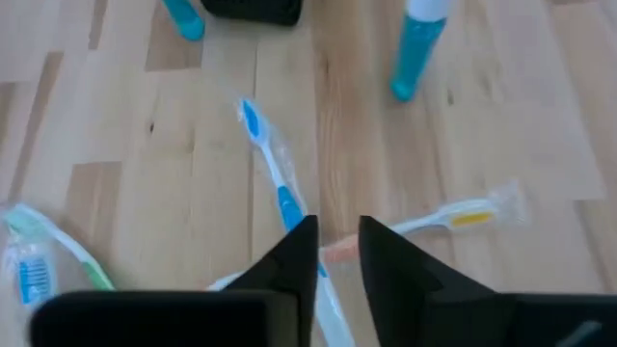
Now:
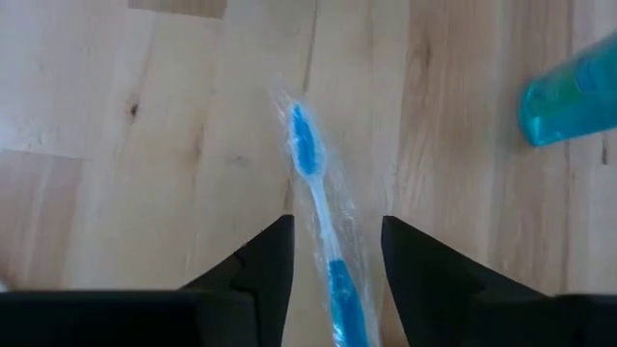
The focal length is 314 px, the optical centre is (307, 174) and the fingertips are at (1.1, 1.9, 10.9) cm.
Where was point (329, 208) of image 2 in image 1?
[275, 160]
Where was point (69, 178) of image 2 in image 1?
[114, 174]
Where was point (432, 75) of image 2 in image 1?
[331, 75]
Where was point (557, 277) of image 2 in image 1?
[435, 178]
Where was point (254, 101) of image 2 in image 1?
[223, 110]
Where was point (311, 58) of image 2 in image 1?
[256, 78]
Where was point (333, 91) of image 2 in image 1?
[270, 94]
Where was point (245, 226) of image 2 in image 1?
[225, 183]
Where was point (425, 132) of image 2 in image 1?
[332, 106]
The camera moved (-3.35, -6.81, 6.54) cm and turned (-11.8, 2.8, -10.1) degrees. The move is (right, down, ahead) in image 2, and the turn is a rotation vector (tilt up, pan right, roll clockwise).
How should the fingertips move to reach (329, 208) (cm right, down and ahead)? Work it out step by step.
In image 1: (275, 160)
Lens distortion: small
With the camera's turn undone = (275, 160) rotated by (11.8, -2.8, 10.1) degrees = (267, 87)
Parallax in y = 87 - 208 = -121 px
Pixels from centre = 87 - 174 = -87 px
Depth = (focal length × move down - pixels from centre × move ahead) / parallax = (314 × (-6.81) - (-87) × 6.54) / (-121) = (-2138.34 - (-568.98)) / (-121) = -1569.36 / (-121) = 13.0 cm
Right of the camera = (x - centre x) × depth / focal length = (329 - 307) × 13.0 / 314 = 0.9 cm
Down from the camera = (y - centre y) × depth / focal length = (208 - 174) × 13.0 / 314 = 1.4 cm
From the fingertips = (right, down, depth) - fingertips = (0.9, 1.4, 13.0) - (1.1, 1.9, 10.9) = (-0.2, -0.5, 2.1) cm
Between the fingers? no
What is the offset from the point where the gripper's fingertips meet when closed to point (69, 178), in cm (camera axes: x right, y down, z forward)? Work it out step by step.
In image 1: (114, 174)
Lens distortion: small
With the camera's turn undone = (114, 174) rotated by (11.8, -2.8, 10.1) degrees = (94, 70)
Parallax in y = 70 - 178 = -108 px
Pixels from centre = 70 - 174 = -104 px
Depth = (focal length × move down - pixels from centre × move ahead) / parallax = (314 × (-6.81) - (-104) × 6.54) / (-108) = (-2138.34 - (-680.16)) / (-108) = -1458.18 / (-108) = 13.5 cm
Right of the camera ≈ -10.4 cm
Down from the camera ≈ 0.2 cm
From the fingertips = (right, down, depth) - fingertips = (-10.4, 0.2, 13.5) - (1.1, 1.9, 10.9) = (-11.5, -1.7, 2.6) cm
Between the fingers? no
